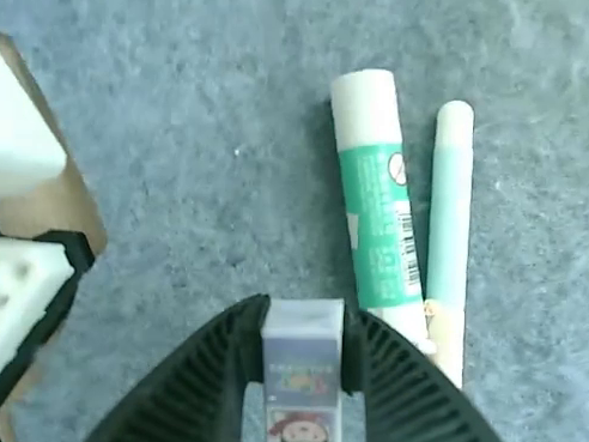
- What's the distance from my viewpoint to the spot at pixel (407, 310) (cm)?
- around 15.6 cm
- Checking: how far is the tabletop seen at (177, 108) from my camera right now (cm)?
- around 17.5 cm
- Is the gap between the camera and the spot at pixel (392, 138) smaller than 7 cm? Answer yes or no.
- no
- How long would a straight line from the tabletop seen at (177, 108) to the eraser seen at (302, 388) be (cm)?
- around 10.0 cm
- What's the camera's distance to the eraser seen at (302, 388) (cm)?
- around 11.9 cm
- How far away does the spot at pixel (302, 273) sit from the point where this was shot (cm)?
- around 17.5 cm
